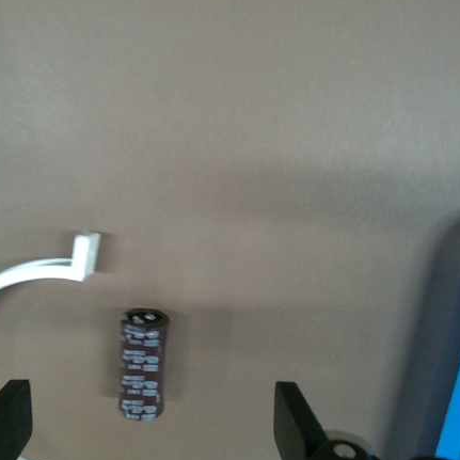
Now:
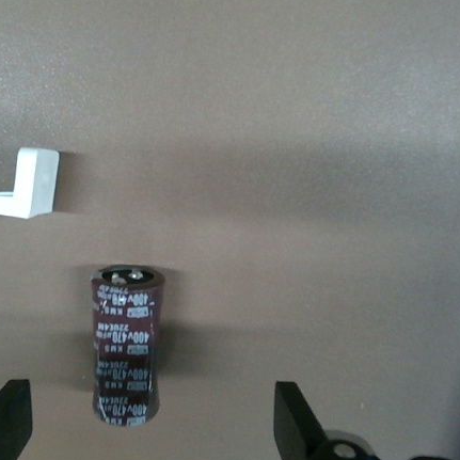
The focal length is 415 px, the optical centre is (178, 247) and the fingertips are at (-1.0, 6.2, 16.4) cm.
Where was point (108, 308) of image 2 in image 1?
[131, 340]
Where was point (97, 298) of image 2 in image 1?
[124, 332]
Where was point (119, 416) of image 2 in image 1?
[137, 413]
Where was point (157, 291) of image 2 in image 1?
[164, 329]
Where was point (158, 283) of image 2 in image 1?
[165, 323]
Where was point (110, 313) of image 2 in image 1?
[132, 343]
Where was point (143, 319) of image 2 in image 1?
[155, 348]
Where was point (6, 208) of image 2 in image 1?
[67, 275]
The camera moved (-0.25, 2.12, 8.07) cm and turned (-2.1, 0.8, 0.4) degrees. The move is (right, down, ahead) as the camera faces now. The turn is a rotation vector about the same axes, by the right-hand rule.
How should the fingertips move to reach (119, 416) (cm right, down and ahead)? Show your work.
Same point in image 1: (137, 413)
Lens distortion: small
With the camera's turn undone = (137, 413) rotated by (2.1, -0.8, -0.4) degrees = (133, 396)
Parallax in y = 396 - 416 = -20 px
Pixels from centre = 396 - 247 = 149 px
Depth = (focal length × move down - pixels from centre × move ahead) / parallax = (415 × 2.12 - 149 × 8.07) / (-20) = (879.8 - 1202.43) / (-20) = -322.63 / (-20) = 16.1 cm
Right of the camera = (x - centre x) × depth / focal length = (119 - 178) × 16.1 / 415 = -2.3 cm
Down from the camera = (y - centre y) × depth / focal length = (416 - 247) × 16.1 / 415 = 6.6 cm
Offset = (right, down, depth) - fingertips = (-2.3, 6.6, 16.1) - (-1.0, 6.2, 16.4) = (-1.3, 0.4, -0.3) cm
Between the fingers? yes
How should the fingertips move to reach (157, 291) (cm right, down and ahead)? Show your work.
Same point in image 1: (164, 329)
Lens distortion: small
With the camera's turn undone = (164, 329) rotated by (2.1, -0.8, -0.4) degrees = (159, 313)
Parallax in y = 313 - 291 = 22 px
Pixels from centre = 313 - 247 = 66 px
Depth = (focal length × move down - pixels from centre × move ahead) / parallax = (415 × 2.12 - 66 × 8.07) / 22 = (879.8 - 532.62) / 22 = 347.18 / 22 = 15.8 cm
Right of the camera = (x - centre x) × depth / focal length = (157 - 178) × 15.8 / 415 = -0.8 cm
Down from the camera = (y - centre y) × depth / focal length = (291 - 247) × 15.8 / 415 = 1.7 cm
Offset = (right, down, depth) - fingertips = (-0.8, 1.7, 15.8) - (-1.0, 6.2, 16.4) = (0.2, -4.5, -0.6) cm
Between the fingers? no
